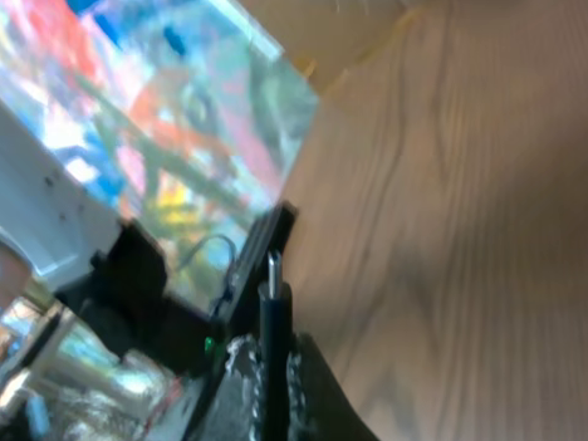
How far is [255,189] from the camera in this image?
1.018 meters

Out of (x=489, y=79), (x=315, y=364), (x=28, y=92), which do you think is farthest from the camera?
(x=28, y=92)

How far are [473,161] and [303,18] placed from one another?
0.502 metres

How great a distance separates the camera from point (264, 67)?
2.624 feet

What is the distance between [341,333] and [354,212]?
0.454 ft

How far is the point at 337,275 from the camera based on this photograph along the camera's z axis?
358 millimetres

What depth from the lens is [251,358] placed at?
0.083 meters

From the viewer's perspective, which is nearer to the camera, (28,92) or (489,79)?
(489,79)

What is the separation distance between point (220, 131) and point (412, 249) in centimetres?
70.2

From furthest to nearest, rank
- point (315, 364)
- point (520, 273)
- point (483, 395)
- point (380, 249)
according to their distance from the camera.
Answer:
1. point (380, 249)
2. point (520, 273)
3. point (483, 395)
4. point (315, 364)

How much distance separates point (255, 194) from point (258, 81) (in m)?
0.299

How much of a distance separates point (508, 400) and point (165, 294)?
0.258 metres

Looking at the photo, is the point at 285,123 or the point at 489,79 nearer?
the point at 489,79

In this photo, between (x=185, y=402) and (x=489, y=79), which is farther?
(x=489, y=79)

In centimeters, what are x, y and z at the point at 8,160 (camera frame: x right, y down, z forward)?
(-19.1, -4.0, 25.7)

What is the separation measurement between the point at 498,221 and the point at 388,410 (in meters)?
0.133

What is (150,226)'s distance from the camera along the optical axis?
1197mm

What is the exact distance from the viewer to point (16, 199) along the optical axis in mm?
261

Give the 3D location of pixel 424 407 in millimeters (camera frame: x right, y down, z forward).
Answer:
(68, 98, 218)

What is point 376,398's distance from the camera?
24.4 cm

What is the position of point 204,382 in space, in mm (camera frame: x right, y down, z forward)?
(-74, 134, 331)

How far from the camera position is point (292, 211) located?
0.517m

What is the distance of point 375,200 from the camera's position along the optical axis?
0.391m
